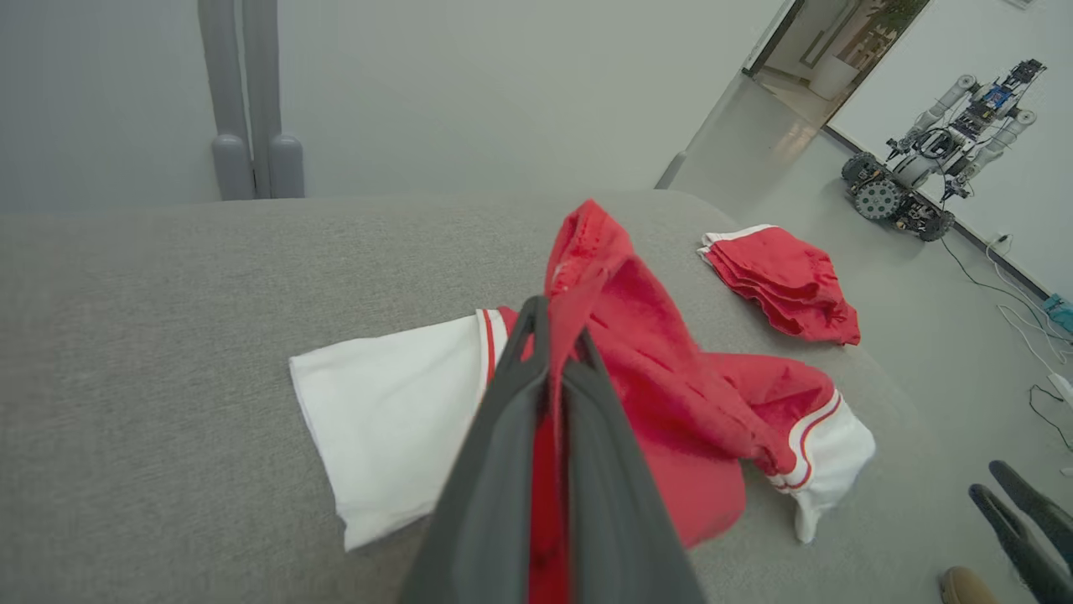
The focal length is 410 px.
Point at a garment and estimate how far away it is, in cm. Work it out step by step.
Pixel: (776, 269)
Endpoints: (735, 232), (859, 342)
Apparent span = sqrt((859 - 735)**2 + (342 - 232)**2) = 166 px
True span ~ 18.3 cm
Distance from the camera = focal length * true span / apparent span = 410 * 18.3 / 166 = 45.2 cm
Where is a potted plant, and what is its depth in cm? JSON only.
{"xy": [832, 85], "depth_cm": 359.1}
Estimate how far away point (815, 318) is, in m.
0.414
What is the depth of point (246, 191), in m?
0.577
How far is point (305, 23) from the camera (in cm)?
47.5
